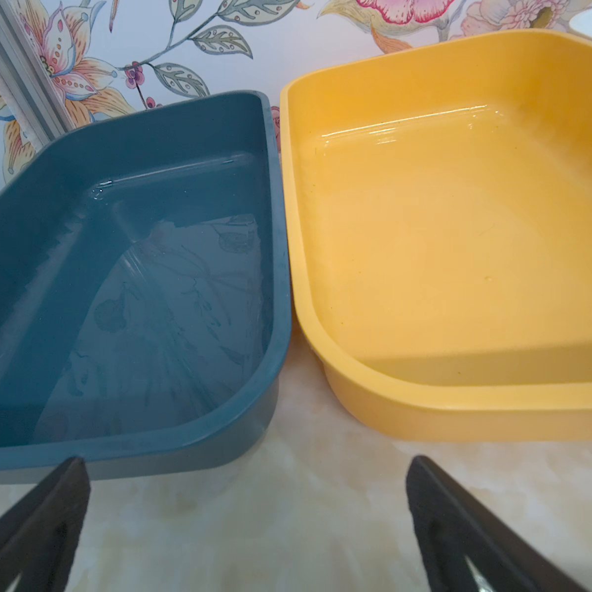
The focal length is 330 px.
1. Q: fingertip offset to the yellow tray at (504,171) in gripper frame? Round it.
That's 22 cm to the right, 4 cm up and 23 cm forward.
2. tcp to the blue tray at (90,334) along the approach axis, how far
Round it.
About 15 cm along the axis.
3. From the jaws, how far left or right is the blue tray at (90,334)? Round it.
Roughly 12 cm to the left for the blue tray at (90,334).
